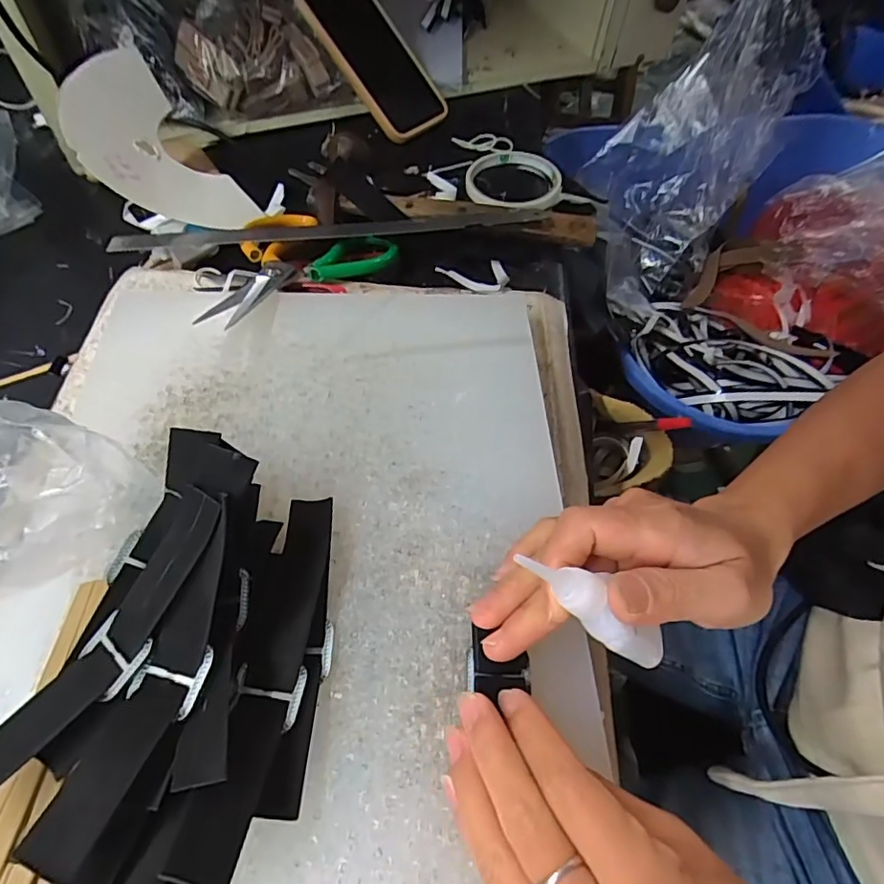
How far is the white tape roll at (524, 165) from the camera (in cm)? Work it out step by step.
Edges: (464, 178), (562, 181)
Actual size ≈ 8.9 cm
Size in the image = √((562 − 464)² + (181 − 178)²) = 98 px
Focal length ≈ 540 px
Depth = focal length × actual size ÷ size in the image = 540 × 8.9 ÷ 98 = 49.0 cm
